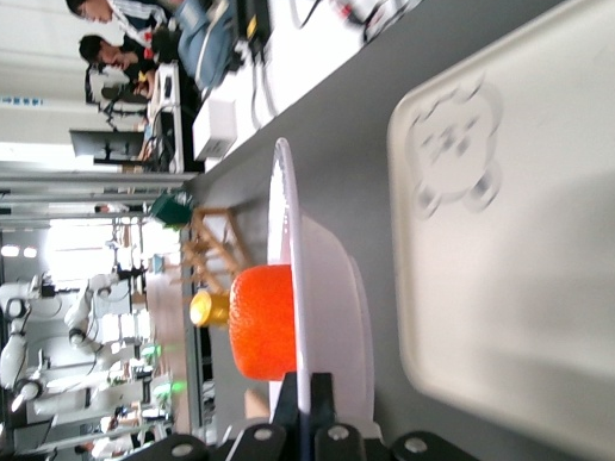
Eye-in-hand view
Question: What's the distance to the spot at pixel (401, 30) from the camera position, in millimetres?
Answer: ~444 millimetres

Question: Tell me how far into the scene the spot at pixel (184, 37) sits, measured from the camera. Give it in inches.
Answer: ~44.8 inches

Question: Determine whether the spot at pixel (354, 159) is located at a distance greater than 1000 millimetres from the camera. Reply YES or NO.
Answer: NO

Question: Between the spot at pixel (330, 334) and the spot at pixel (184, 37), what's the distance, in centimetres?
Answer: ~114.3 centimetres

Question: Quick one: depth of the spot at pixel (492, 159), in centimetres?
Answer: ~33.3 centimetres

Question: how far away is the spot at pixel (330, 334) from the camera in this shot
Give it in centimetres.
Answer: ~15.6 centimetres

